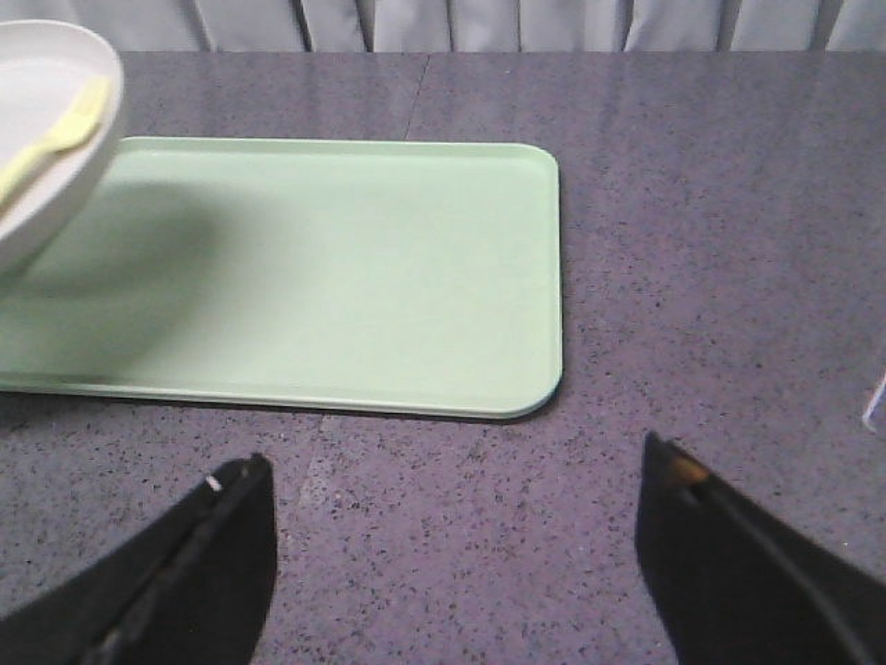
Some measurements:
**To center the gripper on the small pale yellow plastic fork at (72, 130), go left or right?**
Left

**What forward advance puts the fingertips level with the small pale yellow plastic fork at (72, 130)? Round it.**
~27 cm

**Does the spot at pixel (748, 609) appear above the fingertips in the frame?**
No

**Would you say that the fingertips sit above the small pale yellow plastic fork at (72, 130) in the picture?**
No

